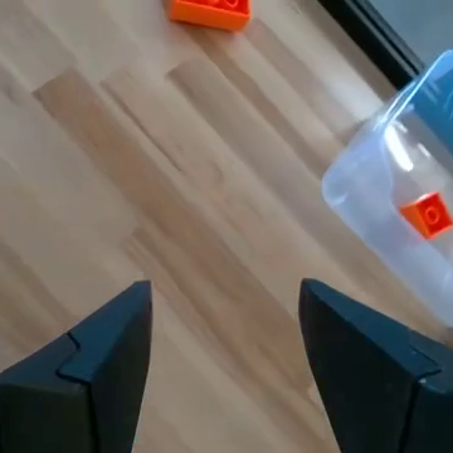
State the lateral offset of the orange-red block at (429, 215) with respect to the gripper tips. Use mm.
Approximately 187 millimeters to the right.
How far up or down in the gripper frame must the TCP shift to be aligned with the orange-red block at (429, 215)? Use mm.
Move 54 millimeters down.
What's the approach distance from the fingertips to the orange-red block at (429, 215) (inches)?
Approximately 8.8 inches.
